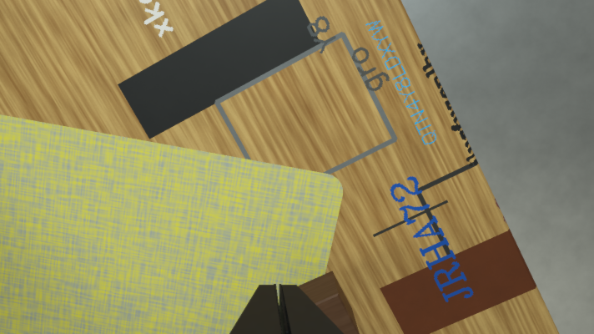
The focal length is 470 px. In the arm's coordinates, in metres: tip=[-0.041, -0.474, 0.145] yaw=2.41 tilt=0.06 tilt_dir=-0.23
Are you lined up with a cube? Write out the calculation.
Cube: at (331, 301)
Where the gripper would land: (274, 176)
Offset right in the image: about 0.035 m
Offset up in the image: about -0.072 m
Image right, in the arm's axes = (cos(yaw), sin(yaw)) = (cos(2.41), sin(2.41)) = (-0.744, 0.668)
Image up, in the arm's axes = (-sin(yaw), cos(yaw)) = (-0.668, -0.744)
Move = offset right * image right + offset up * image up = 0.035 * (-0.744, 0.668) + (-0.072) * (-0.668, -0.744) = (0.022, 0.077) m
Target = tip + move = (-0.041, -0.474) + (0.022, 0.077) = (-0.019, -0.397) m
Distance to move = sqrt(0.022^2 + 0.077^2) = 0.080 m
Lined up (within 0.02 m)? 0.080 >= 0.02, so no
